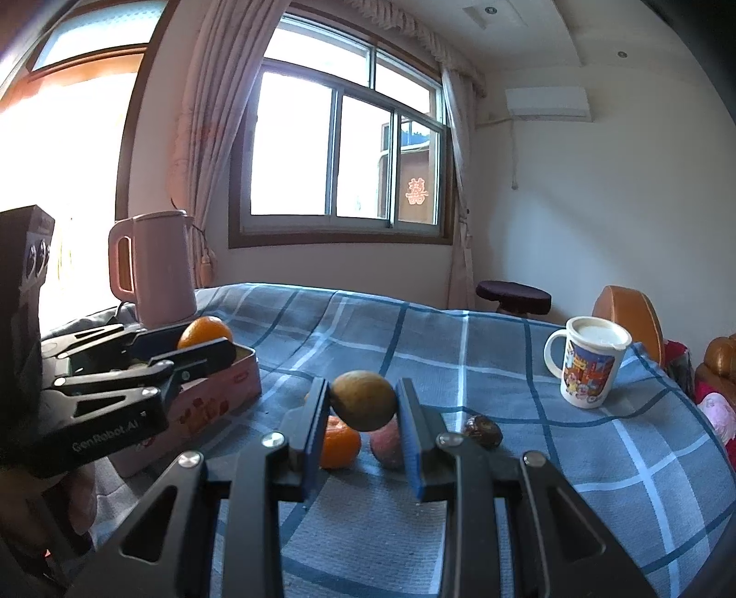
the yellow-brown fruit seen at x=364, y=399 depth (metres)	0.106
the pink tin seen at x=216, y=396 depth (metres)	0.243
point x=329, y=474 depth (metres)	0.196
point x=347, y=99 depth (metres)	1.437
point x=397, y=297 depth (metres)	2.060
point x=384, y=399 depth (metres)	0.107
